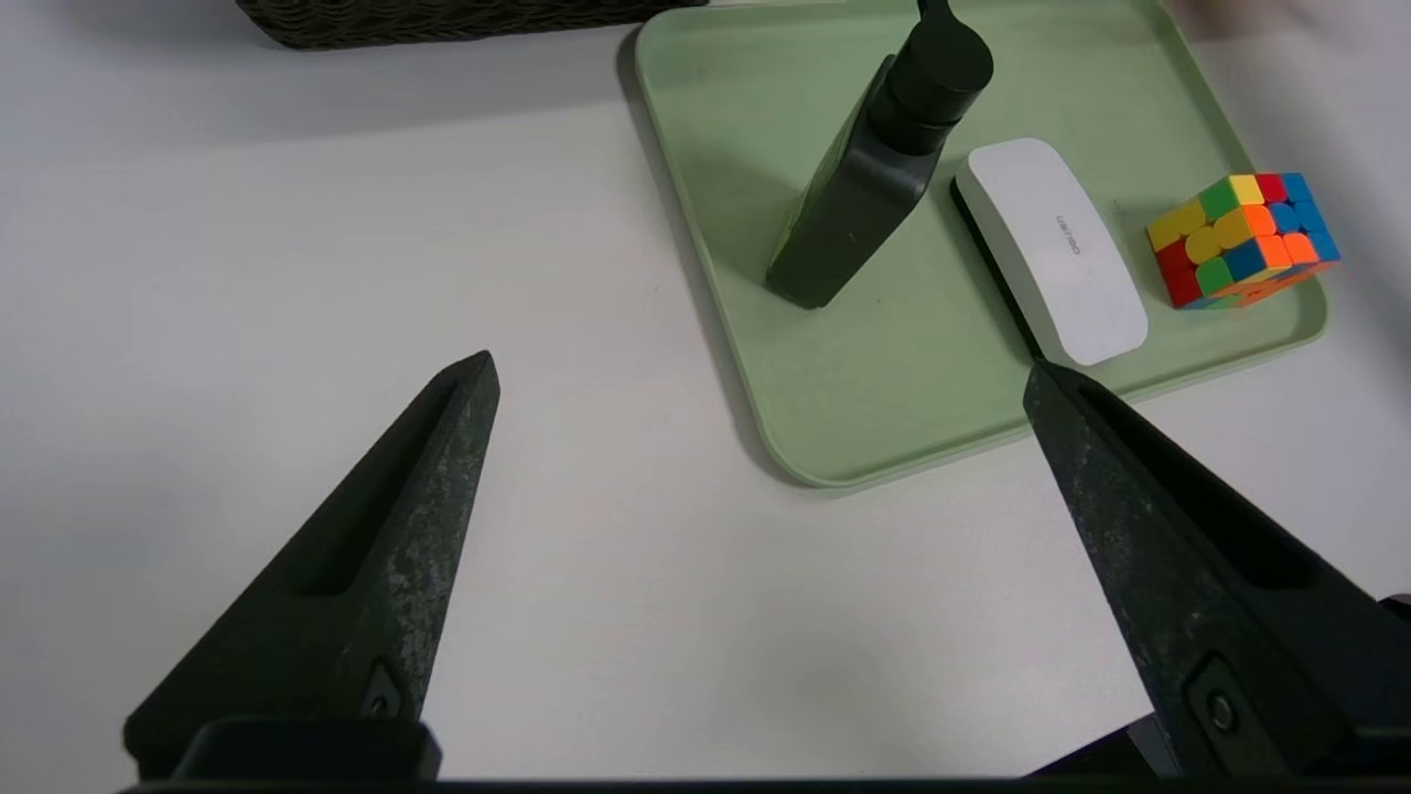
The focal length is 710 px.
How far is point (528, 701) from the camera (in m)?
0.272
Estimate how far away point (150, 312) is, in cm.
28.5
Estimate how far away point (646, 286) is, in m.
0.339
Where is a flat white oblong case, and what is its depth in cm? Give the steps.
Location: (1049, 245)
Edges: (998, 143), (1110, 360)
Size in pixels = sqrt((1110 - 998)^2 + (360 - 143)^2) = 244 px
Physical size ≈ 13.0 cm
Distance = focal length * physical size / size in pixels = 710 * 13.0 / 244 = 37.8 cm
